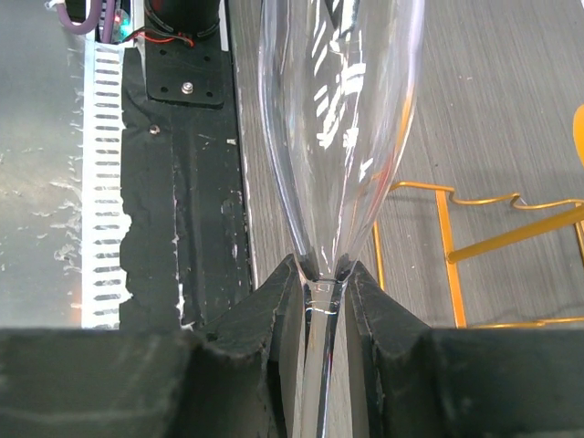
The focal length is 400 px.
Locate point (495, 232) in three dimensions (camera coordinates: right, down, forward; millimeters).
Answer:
(255, 17, 471)

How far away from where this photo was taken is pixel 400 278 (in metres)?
0.407

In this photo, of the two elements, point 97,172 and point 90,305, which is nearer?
point 90,305

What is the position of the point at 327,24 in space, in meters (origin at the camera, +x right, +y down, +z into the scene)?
(0.010, -0.053, 0.106)

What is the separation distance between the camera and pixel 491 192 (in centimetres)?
49.1

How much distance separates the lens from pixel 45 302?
0.987ft

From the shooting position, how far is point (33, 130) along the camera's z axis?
1.090 feet

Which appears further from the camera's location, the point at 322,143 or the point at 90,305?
the point at 90,305

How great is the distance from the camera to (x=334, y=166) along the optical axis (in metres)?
0.129

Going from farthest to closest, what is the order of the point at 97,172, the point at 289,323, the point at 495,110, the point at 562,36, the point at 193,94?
the point at 562,36
the point at 495,110
the point at 193,94
the point at 97,172
the point at 289,323

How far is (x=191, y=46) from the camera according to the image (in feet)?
1.304

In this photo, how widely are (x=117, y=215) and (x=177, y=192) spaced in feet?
0.169

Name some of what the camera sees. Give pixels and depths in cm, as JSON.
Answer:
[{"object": "bowl", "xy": [344, 119], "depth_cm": 12.1}]

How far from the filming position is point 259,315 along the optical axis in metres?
0.089

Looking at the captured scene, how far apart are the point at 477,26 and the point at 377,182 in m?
0.595

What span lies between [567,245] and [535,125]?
18.7 centimetres

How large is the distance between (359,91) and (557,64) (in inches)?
28.35

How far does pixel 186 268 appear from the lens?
13.41 inches
